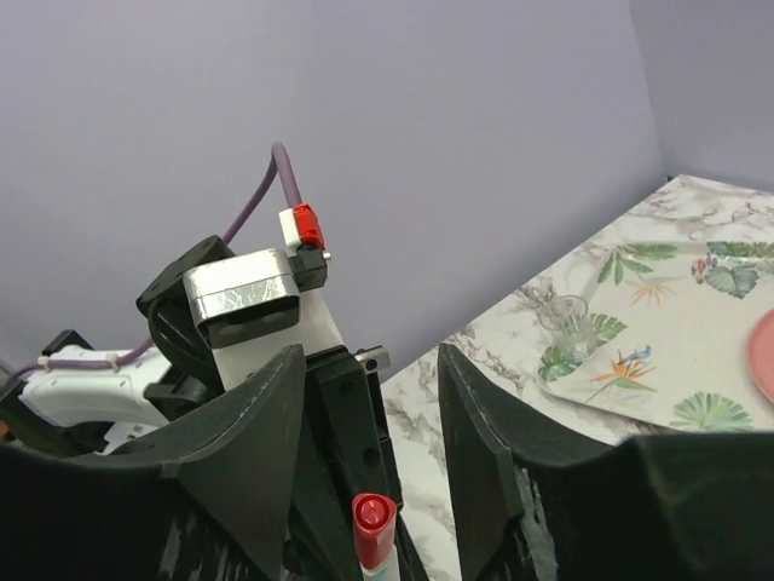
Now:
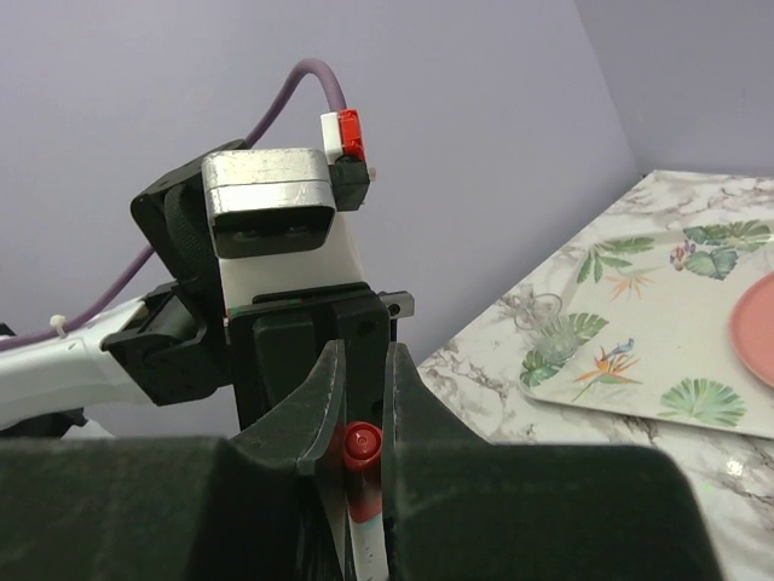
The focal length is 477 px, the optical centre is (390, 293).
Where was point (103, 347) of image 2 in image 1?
moved
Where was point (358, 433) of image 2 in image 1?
on the gripper
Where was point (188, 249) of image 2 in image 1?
moved
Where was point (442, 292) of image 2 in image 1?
[460, 275]
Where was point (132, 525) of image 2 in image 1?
on the gripper
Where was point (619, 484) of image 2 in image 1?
on the gripper
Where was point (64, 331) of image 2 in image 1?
moved
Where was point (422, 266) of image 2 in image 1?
[445, 250]
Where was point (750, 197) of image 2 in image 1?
[772, 217]
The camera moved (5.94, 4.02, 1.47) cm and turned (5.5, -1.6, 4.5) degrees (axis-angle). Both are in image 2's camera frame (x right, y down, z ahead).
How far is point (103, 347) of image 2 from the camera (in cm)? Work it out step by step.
Match in image 1: it moved, so can't triangulate
Depth ≈ 27.2 cm
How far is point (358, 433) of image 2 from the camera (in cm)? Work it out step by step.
Match in image 1: it moves with the camera, so can't triangulate
Depth ≈ 10.2 cm
